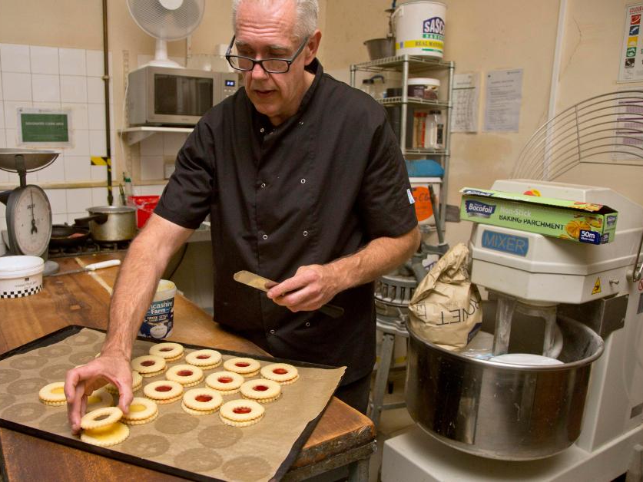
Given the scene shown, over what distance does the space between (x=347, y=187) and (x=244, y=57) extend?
15.8 inches

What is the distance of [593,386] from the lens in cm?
178

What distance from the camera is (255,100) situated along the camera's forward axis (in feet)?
4.27

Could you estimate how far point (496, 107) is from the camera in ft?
8.88

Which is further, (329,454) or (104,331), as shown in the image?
(104,331)

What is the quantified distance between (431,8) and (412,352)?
181cm

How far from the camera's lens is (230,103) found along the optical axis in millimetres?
1464

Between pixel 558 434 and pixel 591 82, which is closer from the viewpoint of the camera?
pixel 558 434

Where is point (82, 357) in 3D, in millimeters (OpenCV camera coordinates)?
(-549, 267, 1205)

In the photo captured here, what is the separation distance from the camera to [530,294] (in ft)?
4.98

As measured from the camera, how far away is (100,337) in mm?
1325

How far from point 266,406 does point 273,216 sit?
51 cm

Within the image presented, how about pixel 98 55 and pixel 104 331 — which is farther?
pixel 98 55

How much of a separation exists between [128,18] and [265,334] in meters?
2.46

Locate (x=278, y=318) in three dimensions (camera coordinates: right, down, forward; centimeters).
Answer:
(-11, 20, 135)

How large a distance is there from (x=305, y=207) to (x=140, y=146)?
216 centimetres

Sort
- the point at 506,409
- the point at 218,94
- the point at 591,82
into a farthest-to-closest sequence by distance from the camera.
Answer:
the point at 218,94 > the point at 591,82 > the point at 506,409

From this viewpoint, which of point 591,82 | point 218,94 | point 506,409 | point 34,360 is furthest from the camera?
point 218,94

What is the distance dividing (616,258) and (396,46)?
1.74m

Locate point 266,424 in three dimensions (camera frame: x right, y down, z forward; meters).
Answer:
(-0.10, 0.32, 0.94)

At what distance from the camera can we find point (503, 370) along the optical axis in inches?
58.8

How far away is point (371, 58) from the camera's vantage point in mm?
3023

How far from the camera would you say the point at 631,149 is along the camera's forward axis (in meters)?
2.17
